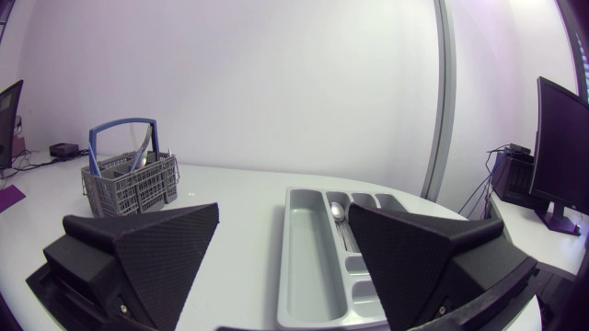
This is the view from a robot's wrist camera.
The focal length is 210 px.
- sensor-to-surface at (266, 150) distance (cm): 80.8
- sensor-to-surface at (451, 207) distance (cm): 87.6
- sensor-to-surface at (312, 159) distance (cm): 82.2
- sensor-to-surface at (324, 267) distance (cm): 31.2
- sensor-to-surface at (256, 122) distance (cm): 78.2
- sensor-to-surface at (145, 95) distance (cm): 73.3
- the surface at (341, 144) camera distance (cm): 81.2
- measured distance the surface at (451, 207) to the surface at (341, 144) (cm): 78.1
